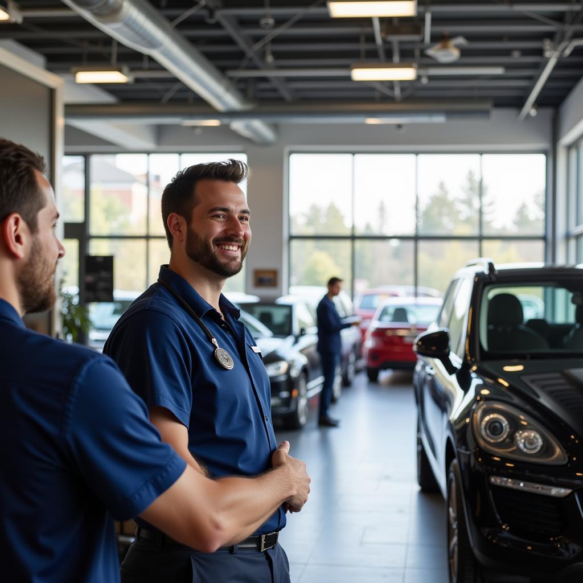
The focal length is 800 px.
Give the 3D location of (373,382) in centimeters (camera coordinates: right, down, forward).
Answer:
(145, 160, 1410)

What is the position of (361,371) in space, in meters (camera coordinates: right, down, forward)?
(1.42, 1.61, 16.11)

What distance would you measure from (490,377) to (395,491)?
292 cm

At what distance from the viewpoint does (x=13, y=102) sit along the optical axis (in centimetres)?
838

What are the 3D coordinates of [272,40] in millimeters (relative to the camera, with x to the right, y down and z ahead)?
(-274, -3722, 11820)

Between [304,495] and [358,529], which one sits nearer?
[304,495]

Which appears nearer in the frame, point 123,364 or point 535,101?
point 123,364

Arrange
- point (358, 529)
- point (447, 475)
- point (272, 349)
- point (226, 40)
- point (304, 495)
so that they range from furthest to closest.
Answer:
point (226, 40) > point (272, 349) > point (358, 529) > point (447, 475) > point (304, 495)

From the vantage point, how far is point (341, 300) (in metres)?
13.9

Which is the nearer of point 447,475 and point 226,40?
point 447,475

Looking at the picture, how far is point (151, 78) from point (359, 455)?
900cm

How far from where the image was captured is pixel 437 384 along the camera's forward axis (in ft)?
15.4

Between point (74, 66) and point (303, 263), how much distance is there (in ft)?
26.0

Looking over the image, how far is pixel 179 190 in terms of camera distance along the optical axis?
7.42 feet

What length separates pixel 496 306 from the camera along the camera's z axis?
4668mm

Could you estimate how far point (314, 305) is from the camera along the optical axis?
1347 cm

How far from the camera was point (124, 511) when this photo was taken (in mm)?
1254

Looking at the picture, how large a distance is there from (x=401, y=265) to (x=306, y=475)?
16.5 meters

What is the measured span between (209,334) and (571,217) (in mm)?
15788

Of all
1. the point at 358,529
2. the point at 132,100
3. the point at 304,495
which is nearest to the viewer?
the point at 304,495

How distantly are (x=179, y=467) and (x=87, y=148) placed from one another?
18242 mm

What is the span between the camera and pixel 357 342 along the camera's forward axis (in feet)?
48.4

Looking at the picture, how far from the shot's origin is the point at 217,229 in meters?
2.22
